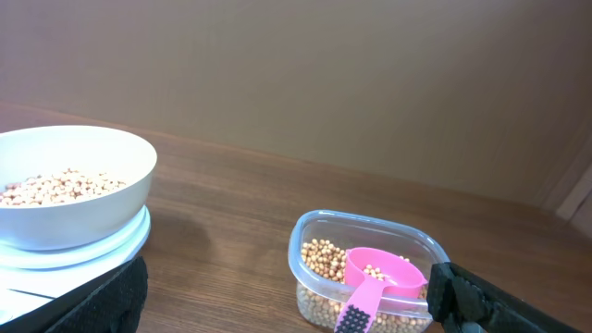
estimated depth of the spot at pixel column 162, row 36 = 56 cm
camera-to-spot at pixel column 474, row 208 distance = 58 cm
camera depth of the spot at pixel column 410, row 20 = 51 cm
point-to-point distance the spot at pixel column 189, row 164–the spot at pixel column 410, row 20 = 46 cm
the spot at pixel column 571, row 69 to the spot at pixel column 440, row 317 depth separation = 44 cm
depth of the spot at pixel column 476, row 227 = 52 cm
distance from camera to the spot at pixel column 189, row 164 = 53 cm
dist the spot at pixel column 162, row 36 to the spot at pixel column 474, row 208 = 68 cm
